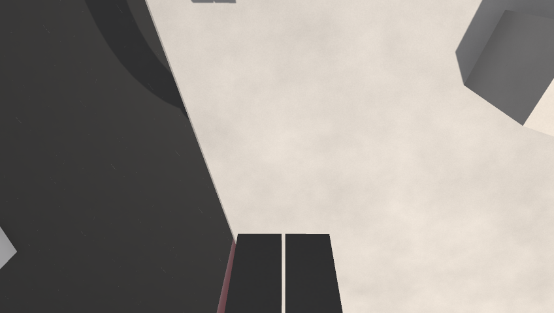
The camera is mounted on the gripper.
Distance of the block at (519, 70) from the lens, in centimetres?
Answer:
Its depth is about 23.4cm.
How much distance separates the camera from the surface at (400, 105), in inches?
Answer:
I'd estimate 11.8in.
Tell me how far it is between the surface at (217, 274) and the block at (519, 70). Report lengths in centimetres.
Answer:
~145.1cm
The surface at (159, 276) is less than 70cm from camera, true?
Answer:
no
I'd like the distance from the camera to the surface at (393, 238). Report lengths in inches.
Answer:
The camera is 14.0in from the surface at (393, 238).
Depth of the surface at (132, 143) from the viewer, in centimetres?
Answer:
Close to 130.4cm.
